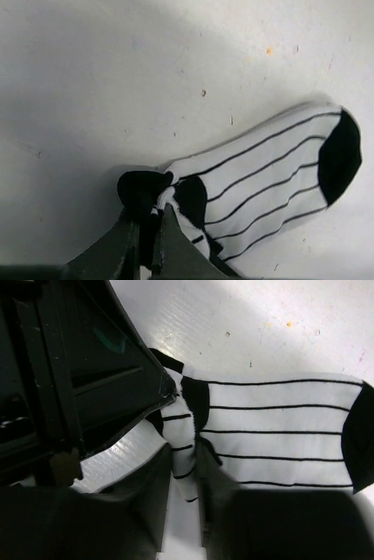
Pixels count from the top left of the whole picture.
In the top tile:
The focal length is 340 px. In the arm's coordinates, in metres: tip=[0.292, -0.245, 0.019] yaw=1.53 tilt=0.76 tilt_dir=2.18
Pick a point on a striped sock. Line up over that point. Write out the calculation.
Striped sock: pixel (271, 176)
Going straight down, the gripper lands at: (142, 200)
Gap right in the picture ≈ 0.085 m
Gap up in the picture ≈ -0.009 m (measured parallel to the ground, though from here the point appears above the landing spot)
Picture right, in the arm's axes = (cos(yaw), sin(yaw)) = (cos(1.53), sin(1.53)) = (0.041, 0.999)
Picture up, in the arm's axes = (-sin(yaw), cos(yaw)) = (-0.999, 0.041)
Move = gap right · picture right + gap up · picture up = 0.085 · (0.041, 0.999) + (-0.009) · (-0.999, 0.041) = (0.012, 0.085) m
Goal = tip + move = (0.292, -0.245) + (0.012, 0.085) = (0.304, -0.160) m
Length of the move = √(0.012² + 0.085²) = 0.086 m
Lined up before moving (within 0.02 m)? 0.086 ≥ 0.02, so no
